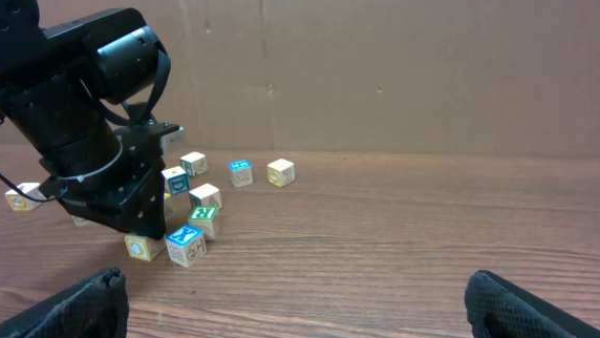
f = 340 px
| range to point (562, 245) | 0.379 metres |
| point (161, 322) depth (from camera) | 0.312 metres |
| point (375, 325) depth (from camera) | 0.298 metres |
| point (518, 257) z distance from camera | 0.365 metres |
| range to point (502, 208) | 0.446 metres |
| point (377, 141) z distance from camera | 0.613 metres |
